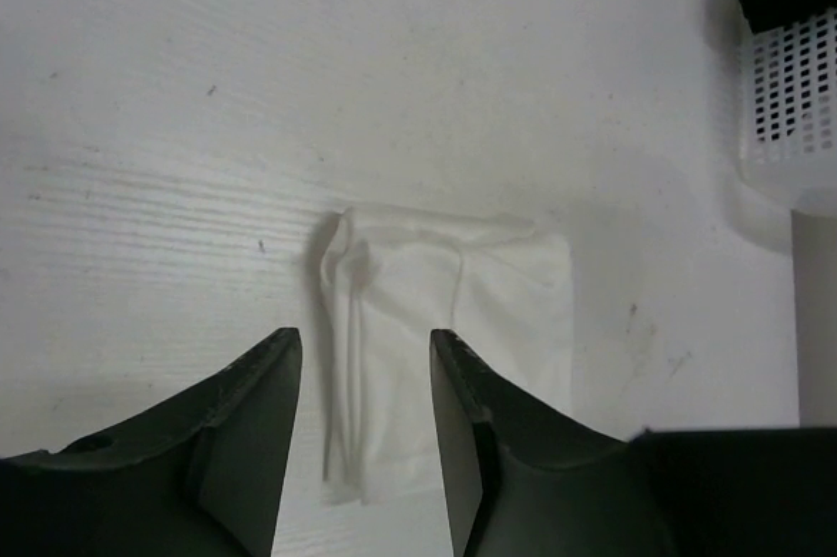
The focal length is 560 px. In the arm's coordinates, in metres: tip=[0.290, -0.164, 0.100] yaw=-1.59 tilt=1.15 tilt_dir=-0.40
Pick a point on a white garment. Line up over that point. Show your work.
White garment: at (405, 272)
Going straight down, the gripper lands at: (225, 345)
Gap right in the image ≈ 0.076 m
Gap up in the image ≈ 0.032 m
Image right, in the arm's axes = (cos(yaw), sin(yaw)) = (cos(-1.59), sin(-1.59)) = (-0.019, -1.000)
Image up, in the arm's axes = (-sin(yaw), cos(yaw)) = (1.000, -0.019)
Move = gap right × image right + gap up × image up = 0.076 × (-0.019, -1.000) + 0.032 × (1.000, -0.019) = (0.031, -0.077) m
Target = tip + move = (0.290, -0.164) + (0.031, -0.077) = (0.321, -0.241) m
Distance to move = √(0.031² + (-0.077)²) = 0.083 m
Lined up to begin with (within 0.02 m)? 0.083 ≥ 0.02, so no
